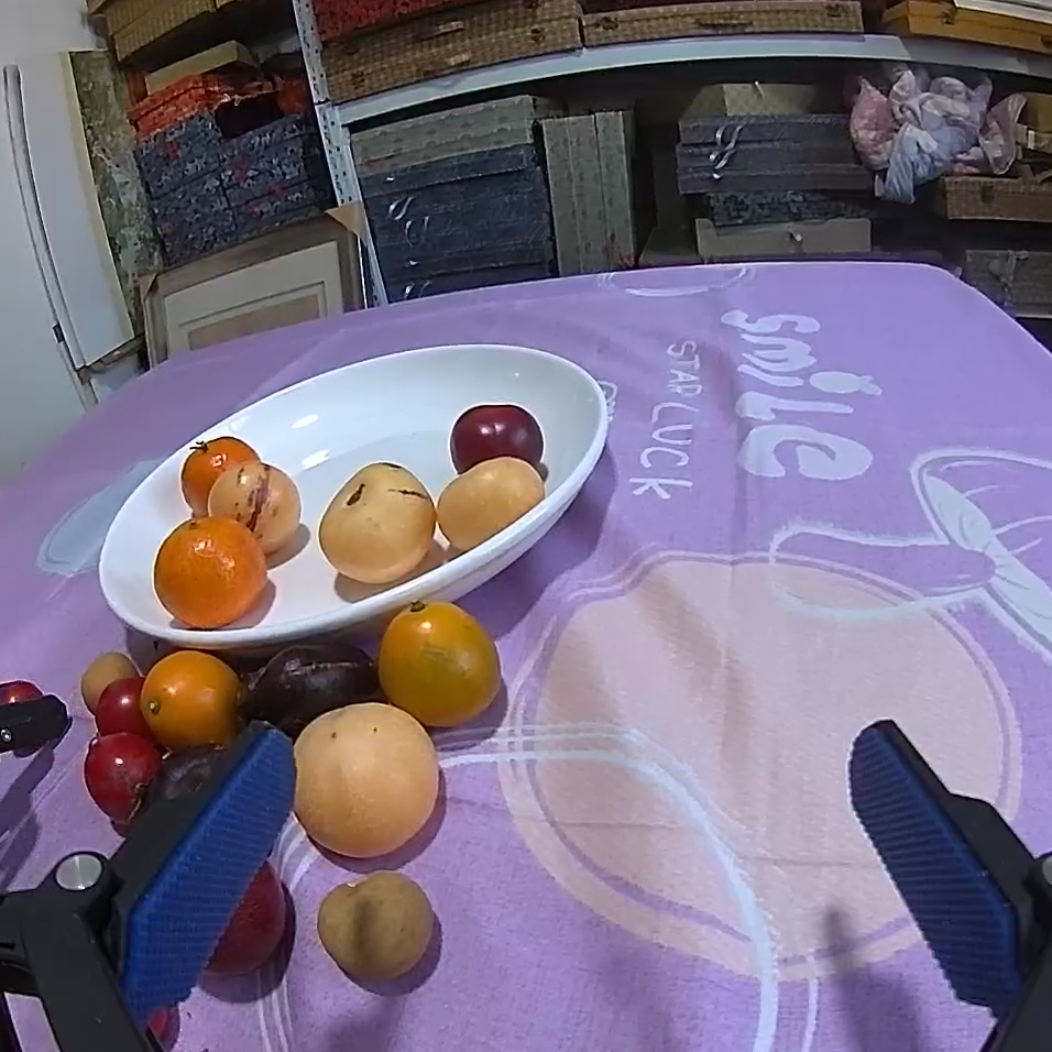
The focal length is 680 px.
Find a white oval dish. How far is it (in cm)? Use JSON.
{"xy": [320, 429], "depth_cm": 39.2}
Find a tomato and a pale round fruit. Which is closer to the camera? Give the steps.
Tomato: pixel (437, 658), depth ≈ 19.3 cm
Pale round fruit: pixel (363, 762), depth ≈ 16.6 cm
Comparison: 16.6 < 19.3
Closer: pale round fruit
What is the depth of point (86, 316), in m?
1.26
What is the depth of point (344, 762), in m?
0.17
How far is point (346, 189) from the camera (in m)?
1.26
